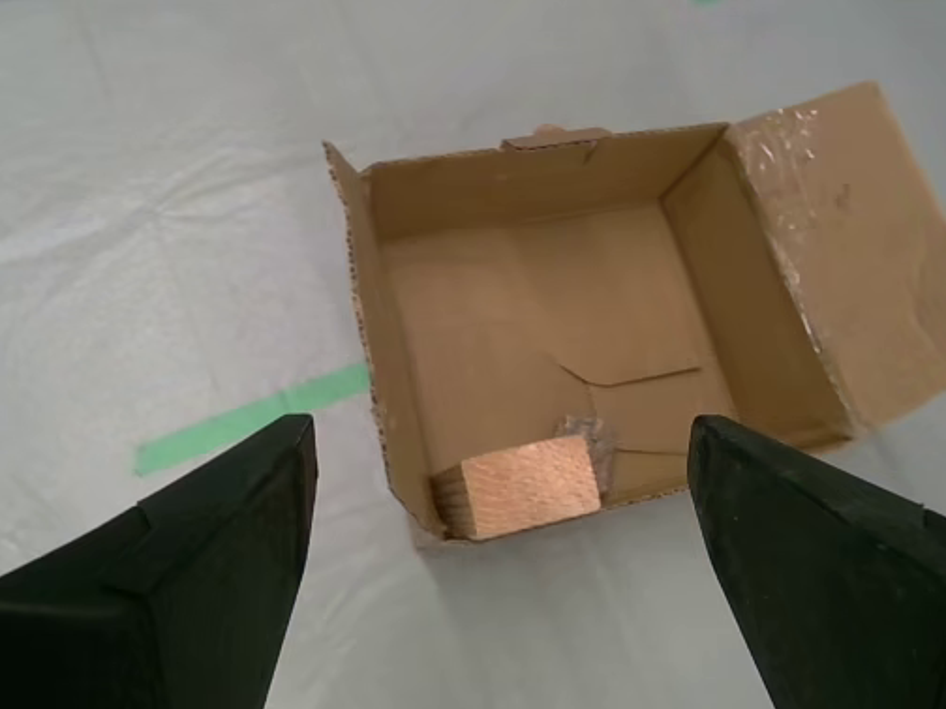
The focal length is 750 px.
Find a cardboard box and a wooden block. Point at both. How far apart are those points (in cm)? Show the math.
Cardboard box: pixel (764, 272), depth ≈ 43.2 cm
Wooden block: pixel (532, 486), depth ≈ 33.8 cm
Offset across the image ≈ 18.2 cm
Depth offset = 43.2 - 33.8 = 9.4 cm
Straight-line distance = √(offset across the image² + depth offset²) = √(18.2² + 9.4²) = 20.5 cm
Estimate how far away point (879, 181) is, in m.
0.386
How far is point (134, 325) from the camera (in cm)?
46.5
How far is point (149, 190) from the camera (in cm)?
49.5
